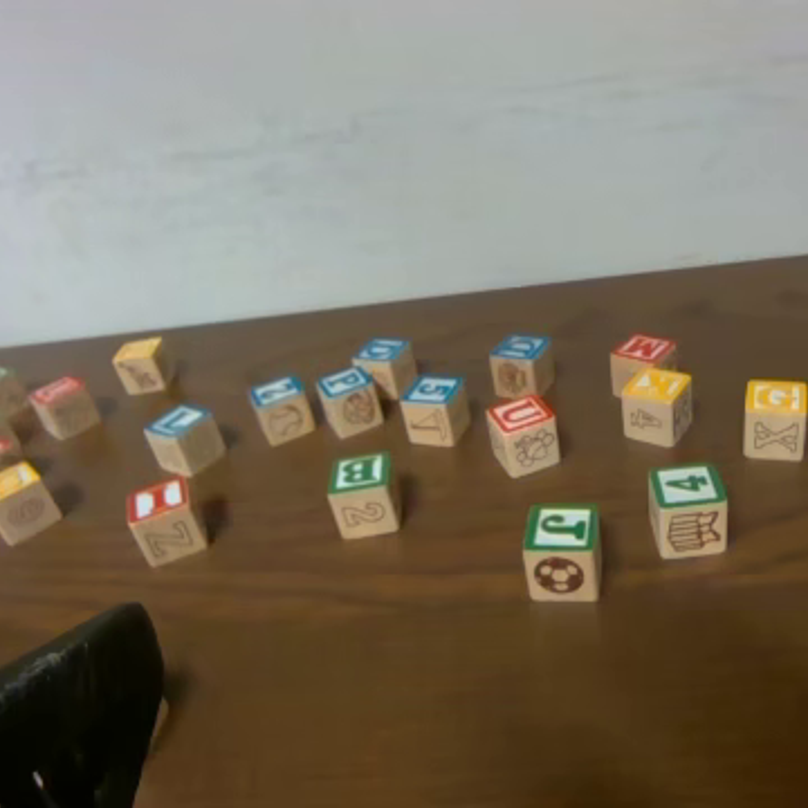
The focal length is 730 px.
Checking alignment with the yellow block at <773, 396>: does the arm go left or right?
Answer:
right
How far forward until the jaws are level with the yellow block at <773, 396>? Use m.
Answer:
0.273 meters
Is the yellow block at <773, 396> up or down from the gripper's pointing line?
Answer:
down
